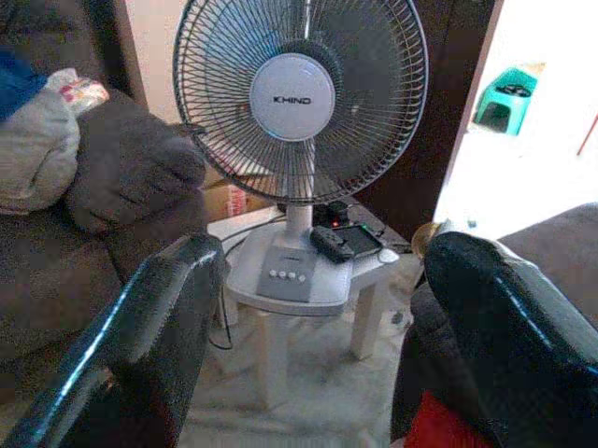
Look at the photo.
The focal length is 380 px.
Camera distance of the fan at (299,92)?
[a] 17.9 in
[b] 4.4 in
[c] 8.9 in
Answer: a
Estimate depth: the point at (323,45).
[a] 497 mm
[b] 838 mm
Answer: a
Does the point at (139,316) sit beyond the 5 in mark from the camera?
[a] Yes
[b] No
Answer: b
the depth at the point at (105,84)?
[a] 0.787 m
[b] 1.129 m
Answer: b
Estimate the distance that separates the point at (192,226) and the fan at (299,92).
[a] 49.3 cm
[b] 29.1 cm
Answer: a
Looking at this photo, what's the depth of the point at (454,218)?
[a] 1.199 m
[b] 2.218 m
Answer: a
